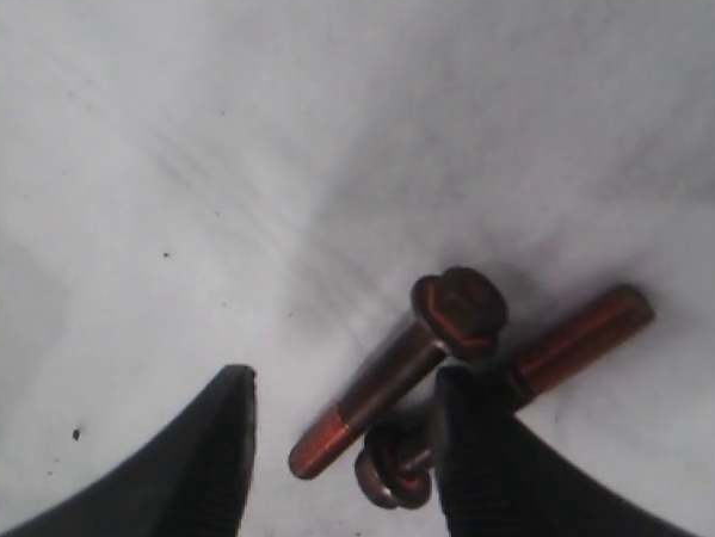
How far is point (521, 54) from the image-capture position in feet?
0.34

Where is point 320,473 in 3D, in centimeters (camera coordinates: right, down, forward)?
(-0.9, 5.2, 15.1)

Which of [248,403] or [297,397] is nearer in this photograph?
[248,403]

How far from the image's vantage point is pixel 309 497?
6.41 inches

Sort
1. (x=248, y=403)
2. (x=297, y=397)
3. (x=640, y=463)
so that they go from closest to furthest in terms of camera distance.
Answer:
(x=248, y=403), (x=640, y=463), (x=297, y=397)

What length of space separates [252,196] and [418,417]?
6.4 cm

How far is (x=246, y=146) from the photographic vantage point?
0.419 feet

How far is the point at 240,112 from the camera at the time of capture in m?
0.12

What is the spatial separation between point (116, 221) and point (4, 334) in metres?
0.06

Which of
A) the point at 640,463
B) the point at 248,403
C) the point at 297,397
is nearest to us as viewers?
the point at 248,403

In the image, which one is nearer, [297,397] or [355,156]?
[355,156]

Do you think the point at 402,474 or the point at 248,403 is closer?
the point at 248,403

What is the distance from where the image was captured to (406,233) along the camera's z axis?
0.407ft

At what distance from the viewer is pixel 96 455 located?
18.5 cm

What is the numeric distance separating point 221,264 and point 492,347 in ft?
0.22

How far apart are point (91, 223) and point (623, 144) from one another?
0.408ft

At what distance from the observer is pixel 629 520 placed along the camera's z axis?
7.0 centimetres

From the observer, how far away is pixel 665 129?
0.10 m

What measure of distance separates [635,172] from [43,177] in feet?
0.45

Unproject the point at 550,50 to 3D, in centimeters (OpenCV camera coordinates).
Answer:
(3.4, -3.8, 10.2)

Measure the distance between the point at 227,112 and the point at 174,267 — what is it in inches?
1.71

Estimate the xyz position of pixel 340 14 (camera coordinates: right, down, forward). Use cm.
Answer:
(-0.3, -4.9, 11.1)

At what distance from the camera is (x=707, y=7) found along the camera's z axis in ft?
0.30
